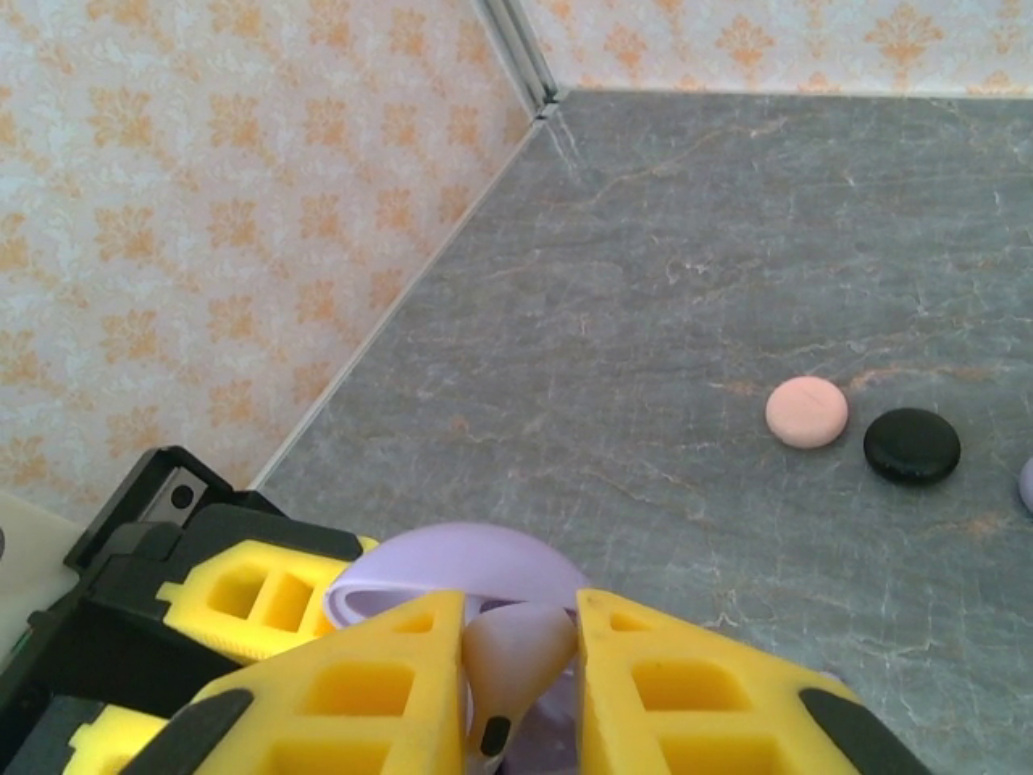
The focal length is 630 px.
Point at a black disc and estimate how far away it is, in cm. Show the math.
Pixel: (911, 444)
Edges: (912, 407), (912, 483)
Size in the image = 483 - 407 = 76 px
Real size ~ 4.7 cm
Distance = focal length * real size / size in the image = 630 * 4.7 / 76 = 39.0 cm
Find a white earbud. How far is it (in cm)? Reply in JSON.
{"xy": [520, 638], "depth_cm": 8.6}
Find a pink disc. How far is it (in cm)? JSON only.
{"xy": [806, 410], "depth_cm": 40.7}
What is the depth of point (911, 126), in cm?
51.5
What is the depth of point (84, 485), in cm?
59.1
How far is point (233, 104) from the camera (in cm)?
58.5
